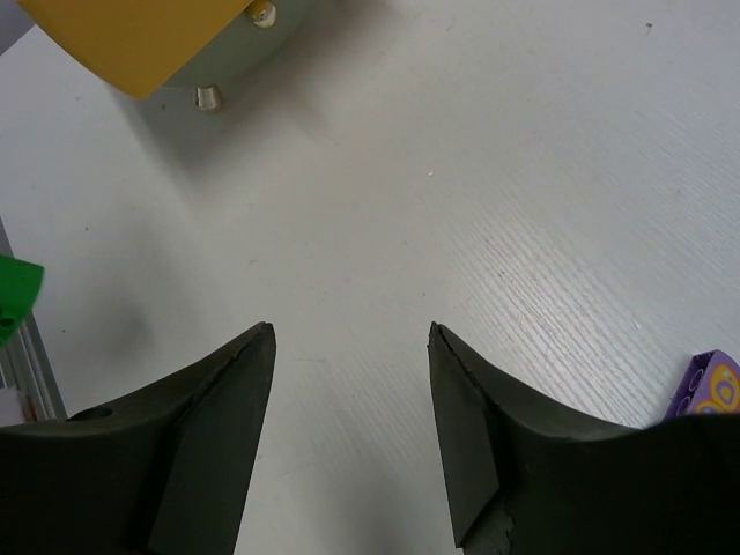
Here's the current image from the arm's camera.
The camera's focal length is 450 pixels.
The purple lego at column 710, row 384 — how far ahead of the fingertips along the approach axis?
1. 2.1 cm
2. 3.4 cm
1.
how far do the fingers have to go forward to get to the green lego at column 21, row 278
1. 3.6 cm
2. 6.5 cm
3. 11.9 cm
2.
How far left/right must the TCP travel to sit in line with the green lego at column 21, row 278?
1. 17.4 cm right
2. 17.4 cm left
2.
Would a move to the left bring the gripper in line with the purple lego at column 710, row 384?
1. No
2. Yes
1.
